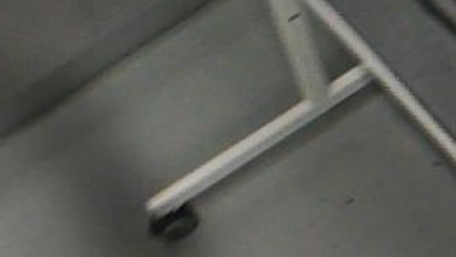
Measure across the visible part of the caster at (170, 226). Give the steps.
True span: about 6.9 cm
Edge pixels: (151, 235), (196, 216)
Span in the image = sqrt((196 - 151)^2 + (235 - 216)^2) = 49 px
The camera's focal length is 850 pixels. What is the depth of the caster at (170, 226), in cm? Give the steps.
Distance = focal length * true span / span in the image = 850 * 6.9 / 49 = 119.7 cm
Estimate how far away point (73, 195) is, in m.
1.268
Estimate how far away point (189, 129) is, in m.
1.277
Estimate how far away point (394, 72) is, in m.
0.723
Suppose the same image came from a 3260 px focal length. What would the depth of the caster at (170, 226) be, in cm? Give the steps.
Distance = focal length * true span / span in the image = 3260 * 6.9 / 49 = 459.1 cm
